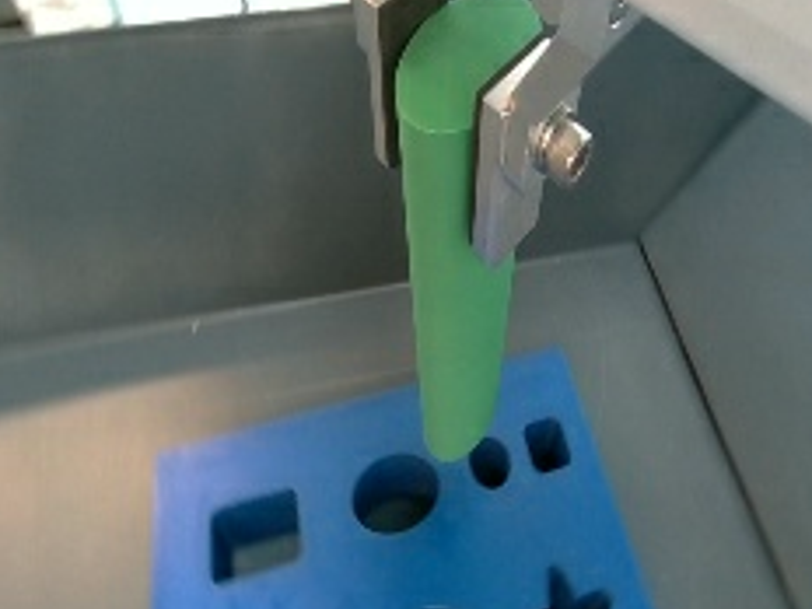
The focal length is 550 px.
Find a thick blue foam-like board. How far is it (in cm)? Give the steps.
Pixel: (334, 600)
Edge pixels: (155, 542), (624, 542)
Apparent size = 624 − 155 = 469 px
Physical size ≈ 23.2 cm
Distance = focal length × physical size / apparent size = 550 × 23.2 / 469 = 27.2 cm
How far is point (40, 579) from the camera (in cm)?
29.7
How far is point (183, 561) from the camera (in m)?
0.259
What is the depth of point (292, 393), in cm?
35.7
